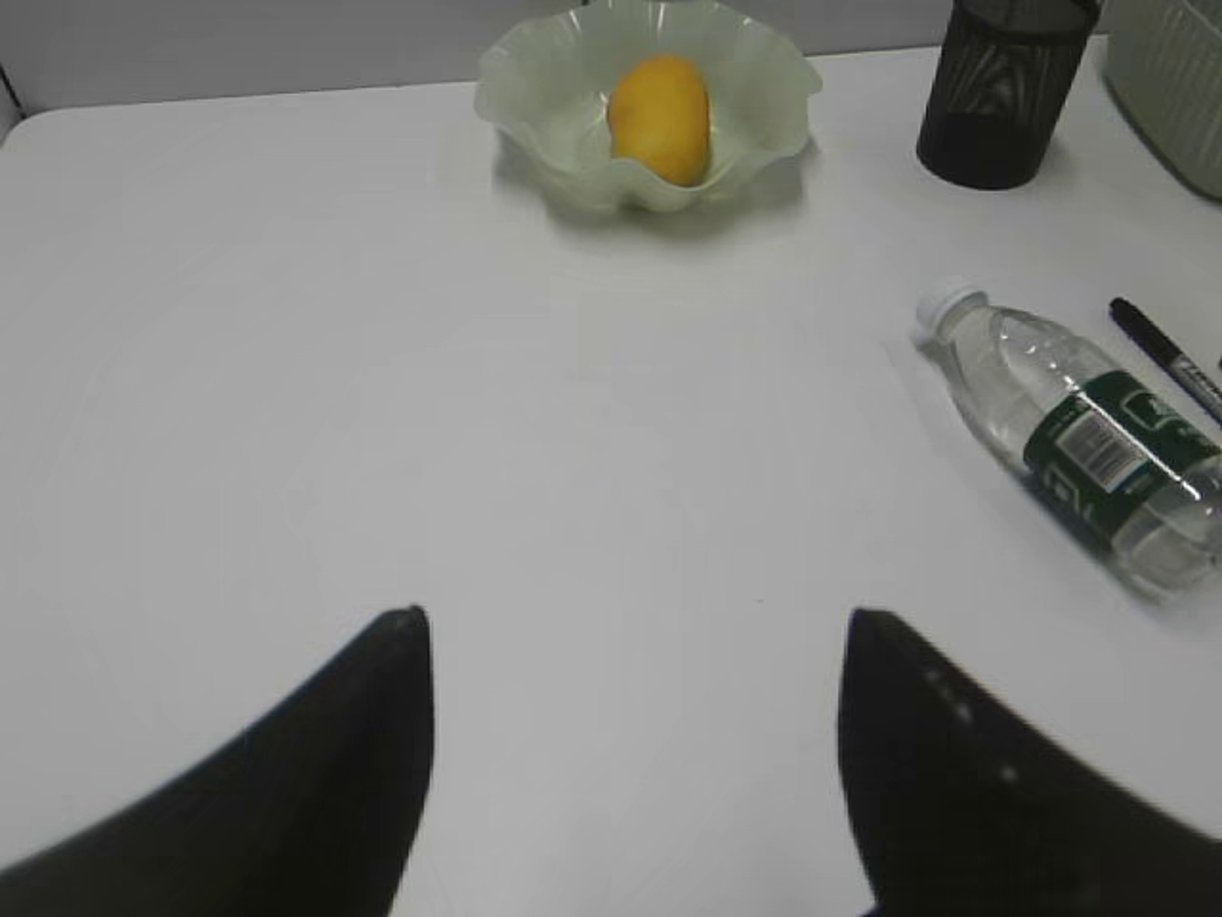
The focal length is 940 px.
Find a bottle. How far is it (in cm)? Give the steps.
Pixel: (1077, 436)
Edges: (1024, 482), (1130, 372)
Apparent size = √((1130 − 1024)² + (482 − 372)²) = 153 px
Physical size ≈ 6.7 cm
Distance from the camera = focal length × physical size / apparent size = 940 × 6.7 / 153 = 41.2 cm
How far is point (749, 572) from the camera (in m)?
0.403
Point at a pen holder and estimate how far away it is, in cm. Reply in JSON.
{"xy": [1005, 94], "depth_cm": 55.3}
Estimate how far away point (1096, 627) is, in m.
0.388
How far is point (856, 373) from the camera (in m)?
0.484
